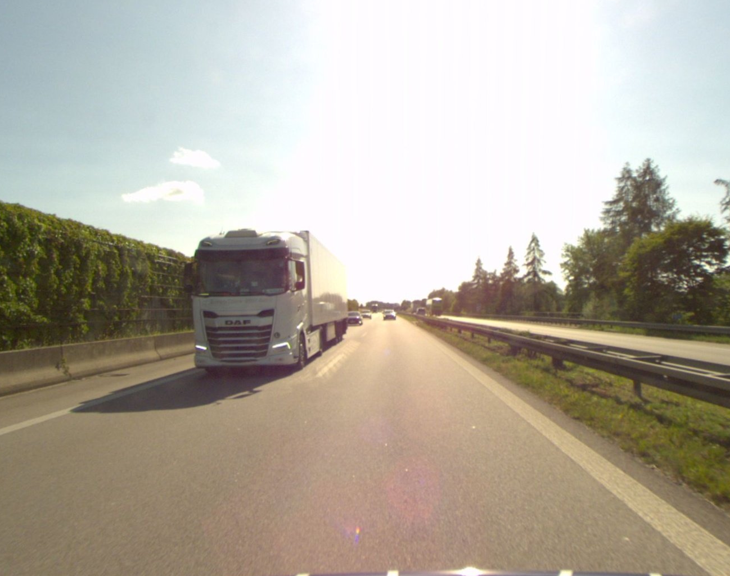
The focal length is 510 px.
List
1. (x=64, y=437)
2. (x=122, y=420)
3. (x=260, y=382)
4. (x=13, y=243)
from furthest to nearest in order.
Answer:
(x=13, y=243), (x=260, y=382), (x=122, y=420), (x=64, y=437)

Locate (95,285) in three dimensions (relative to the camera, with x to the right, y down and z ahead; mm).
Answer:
(-8897, -38, 17678)

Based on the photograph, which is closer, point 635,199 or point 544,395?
point 544,395

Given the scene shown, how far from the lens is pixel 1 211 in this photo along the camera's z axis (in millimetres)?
13514

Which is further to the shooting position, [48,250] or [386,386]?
[48,250]

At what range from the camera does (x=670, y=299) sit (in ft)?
104

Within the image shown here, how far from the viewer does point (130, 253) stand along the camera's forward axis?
2034 cm

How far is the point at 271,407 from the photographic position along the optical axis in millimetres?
9026

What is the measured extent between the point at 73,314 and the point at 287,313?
26.0 feet

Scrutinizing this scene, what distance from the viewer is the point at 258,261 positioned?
41.1ft

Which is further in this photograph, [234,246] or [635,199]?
[635,199]

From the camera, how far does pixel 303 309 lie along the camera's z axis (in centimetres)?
1414

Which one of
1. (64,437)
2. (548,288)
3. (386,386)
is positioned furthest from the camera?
(548,288)

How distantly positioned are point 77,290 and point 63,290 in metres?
0.62

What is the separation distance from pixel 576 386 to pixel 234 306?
8.01m

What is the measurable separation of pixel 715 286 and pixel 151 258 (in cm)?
3128

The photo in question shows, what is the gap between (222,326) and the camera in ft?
40.8

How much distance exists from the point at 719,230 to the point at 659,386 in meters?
30.6

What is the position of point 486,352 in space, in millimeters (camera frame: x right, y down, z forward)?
(4759, 2497, 19378)

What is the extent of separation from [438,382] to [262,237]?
18.8 feet

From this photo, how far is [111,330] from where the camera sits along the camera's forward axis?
61.6 ft

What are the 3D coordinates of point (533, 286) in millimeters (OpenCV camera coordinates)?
(25033, -104, 74141)

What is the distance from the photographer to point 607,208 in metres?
46.7
